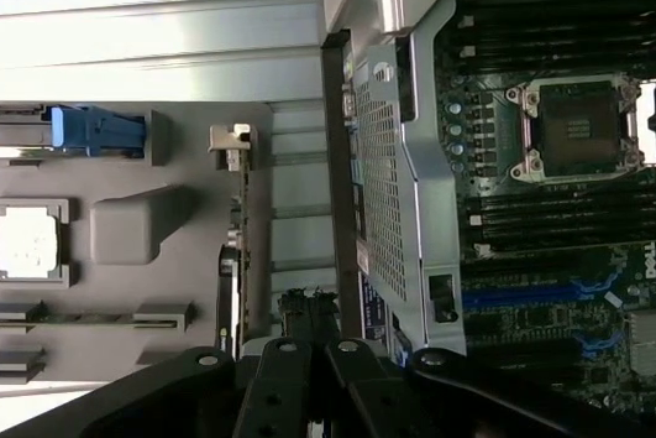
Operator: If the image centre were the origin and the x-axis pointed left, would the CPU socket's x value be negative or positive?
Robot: Negative
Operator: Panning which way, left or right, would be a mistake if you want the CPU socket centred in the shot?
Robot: Left
